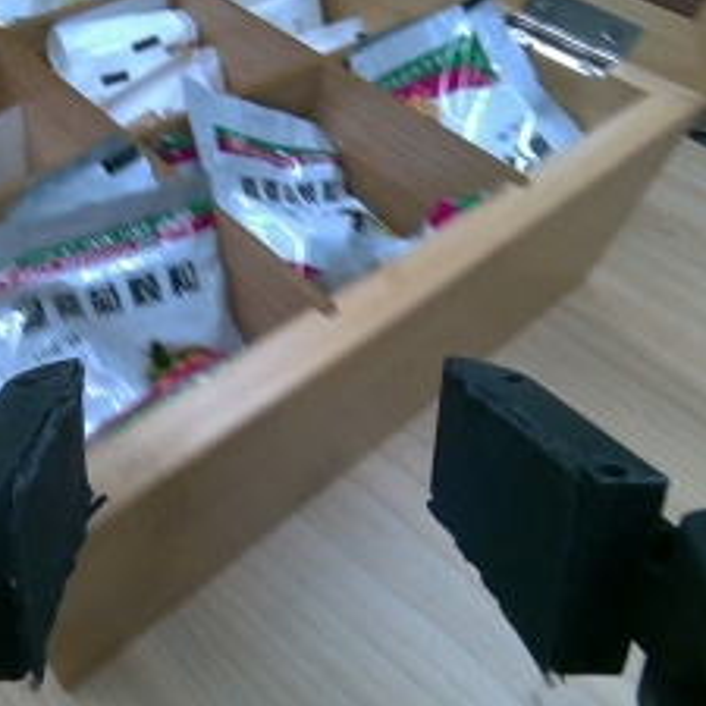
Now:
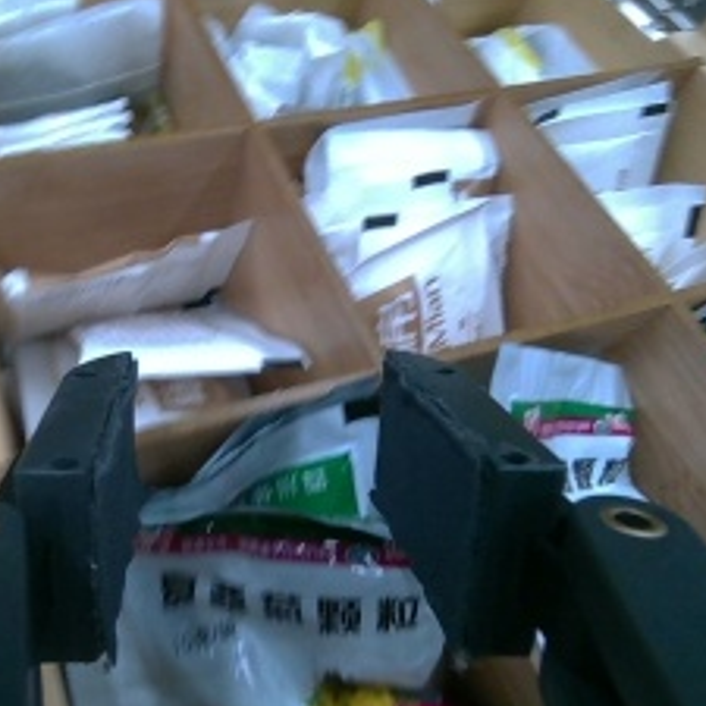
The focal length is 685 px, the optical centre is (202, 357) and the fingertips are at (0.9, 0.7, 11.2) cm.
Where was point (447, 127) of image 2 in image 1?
[149, 9]
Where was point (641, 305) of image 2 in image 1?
[301, 65]
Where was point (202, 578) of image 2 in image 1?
[44, 298]
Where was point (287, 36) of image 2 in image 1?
out of view
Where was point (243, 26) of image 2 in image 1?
out of view
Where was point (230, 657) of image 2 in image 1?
[80, 356]
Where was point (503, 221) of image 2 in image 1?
[214, 65]
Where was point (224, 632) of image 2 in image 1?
[71, 340]
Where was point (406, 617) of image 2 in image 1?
[190, 281]
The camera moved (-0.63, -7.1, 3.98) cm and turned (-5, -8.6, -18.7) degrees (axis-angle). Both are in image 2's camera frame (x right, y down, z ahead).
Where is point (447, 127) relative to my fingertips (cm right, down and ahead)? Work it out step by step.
In image 1: (149, 9)
Lens distortion: small
With the camera's turn undone = (149, 9) rotated by (5, 8.6, 18.7) degrees = (382, -55)
Parallax in y = -55 - 127 = -182 px
Pixels from centre = -55 - 357 = -412 px
Depth = (focal length * move down - pixels from centre * move ahead) / parallax = (685 * (-7.1) - (-412) * 3.98) / (-182) = (-4863.5 - (-1639.76)) / (-182) = -3223.74 / (-182) = 17.7 cm
Right of the camera = (x - centre x) * depth / focal length = (447 - 202) * 17.7 / 685 = 6.3 cm
Down from the camera = (y - centre y) * depth / focal length = (127 - 357) * 17.7 / 685 = -5.9 cm
From the fingertips = (right, down, depth) - fingertips = (6.3, -5.9, 17.7) - (0.9, 0.7, 11.2) = (5.4, -6.6, 6.5) cm
Is that point where the fingertips would close? no
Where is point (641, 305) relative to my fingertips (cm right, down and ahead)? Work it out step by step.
In image 1: (301, 65)
Lens distortion: small
With the camera's turn undone = (301, 65) rotated by (5, 8.6, 18.7) degrees = (522, 47)
Parallax in y = 47 - 305 = -258 px
Pixels from centre = 47 - 357 = -310 px
Depth = (focal length * move down - pixels from centre * move ahead) / parallax = (685 * (-7.1) - (-310) * 3.98) / (-258) = (-4863.5 - (-1233.8)) / (-258) = -3629.7 / (-258) = 14.1 cm
Right of the camera = (x - centre x) * depth / focal length = (641 - 202) * 14.1 / 685 = 9.0 cm
Down from the camera = (y - centre y) * depth / focal length = (305 - 357) * 14.1 / 685 = -1.1 cm
From the fingertips = (right, down, depth) - fingertips = (9.0, -1.1, 14.1) - (0.9, 0.7, 11.2) = (8.1, -1.8, 2.9) cm
Is that point where the fingertips would close? no
